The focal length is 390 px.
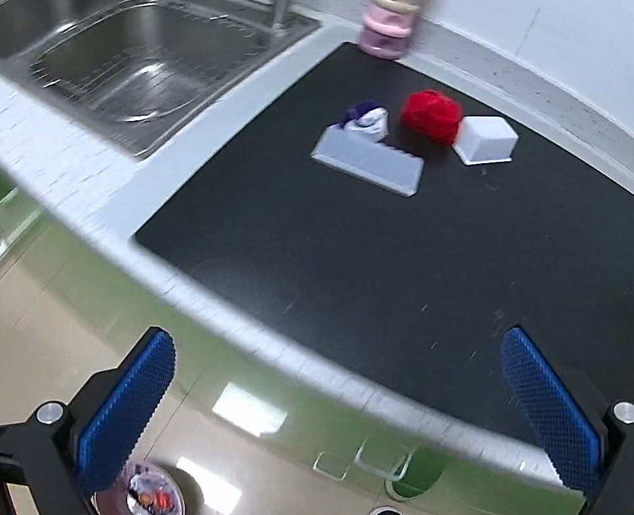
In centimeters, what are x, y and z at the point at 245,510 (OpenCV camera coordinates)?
(-19.1, 67.0, 87.1)

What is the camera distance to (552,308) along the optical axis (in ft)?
1.115

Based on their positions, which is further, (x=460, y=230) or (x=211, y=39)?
(x=211, y=39)

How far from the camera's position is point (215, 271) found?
0.303 metres

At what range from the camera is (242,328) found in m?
0.285

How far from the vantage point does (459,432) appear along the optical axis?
0.265 meters

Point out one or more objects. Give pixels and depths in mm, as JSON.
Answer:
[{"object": "small purple waste bin", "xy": [147, 500], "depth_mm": 786}, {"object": "black countertop mat", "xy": [400, 254], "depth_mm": 344}, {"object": "white box", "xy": [486, 140], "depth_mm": 411}, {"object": "steel sink", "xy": [125, 55], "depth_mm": 594}, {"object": "flat grey-white lid", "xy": [368, 161], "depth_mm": 390}]

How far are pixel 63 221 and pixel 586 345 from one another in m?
0.517

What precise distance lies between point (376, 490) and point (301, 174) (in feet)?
3.098

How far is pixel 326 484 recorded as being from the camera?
3.083 ft

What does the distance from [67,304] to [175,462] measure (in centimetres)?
58.6

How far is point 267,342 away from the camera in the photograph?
0.283m

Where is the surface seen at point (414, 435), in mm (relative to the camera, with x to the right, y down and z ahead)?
(71, 135, 267)

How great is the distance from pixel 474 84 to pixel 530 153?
16.1 centimetres

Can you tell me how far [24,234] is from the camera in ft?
3.556

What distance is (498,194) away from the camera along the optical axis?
1.352 ft

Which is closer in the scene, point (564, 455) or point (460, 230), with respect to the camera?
point (564, 455)

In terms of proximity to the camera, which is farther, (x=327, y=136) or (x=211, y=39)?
(x=211, y=39)
